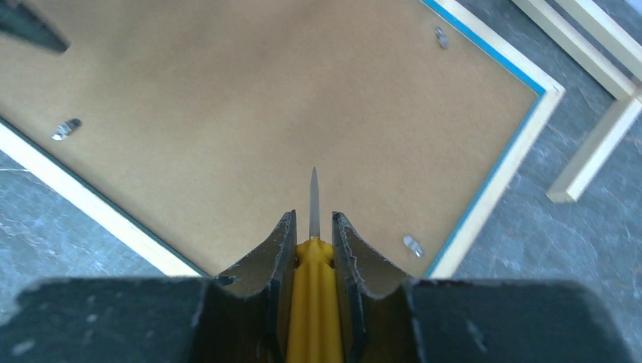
How distant is the board at 227,98 from the yellow-handled screwdriver at 312,302?
[a] 0.477 metres
[b] 0.215 metres
[c] 0.144 metres
[d] 0.320 metres

[b]

How distant is pixel 91,103 from pixel 160,175?
[a] 0.079 metres
[b] 0.423 metres
[c] 0.242 metres
[d] 0.138 metres

[a]

How distant is pixel 259,100 from pixel 444,231?
[a] 0.339 metres
[b] 0.190 metres

[b]

How distant is pixel 207,43 from pixel 466,214?
[a] 0.477 metres
[b] 0.260 metres

[b]

The board at 227,98: more than 0.6 metres from the lens or not?
[a] No
[b] Yes

[a]

